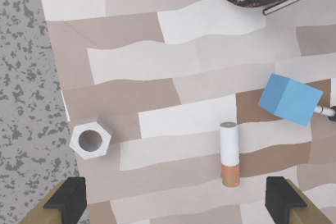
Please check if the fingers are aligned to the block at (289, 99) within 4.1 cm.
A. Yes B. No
B
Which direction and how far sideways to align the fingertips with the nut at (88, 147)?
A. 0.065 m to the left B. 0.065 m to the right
A
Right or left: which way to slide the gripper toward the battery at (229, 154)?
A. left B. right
B
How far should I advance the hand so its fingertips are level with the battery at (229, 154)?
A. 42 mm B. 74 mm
B
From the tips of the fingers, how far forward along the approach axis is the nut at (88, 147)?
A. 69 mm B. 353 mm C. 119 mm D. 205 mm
A
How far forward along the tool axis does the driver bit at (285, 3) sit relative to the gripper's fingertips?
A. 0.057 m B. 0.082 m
B
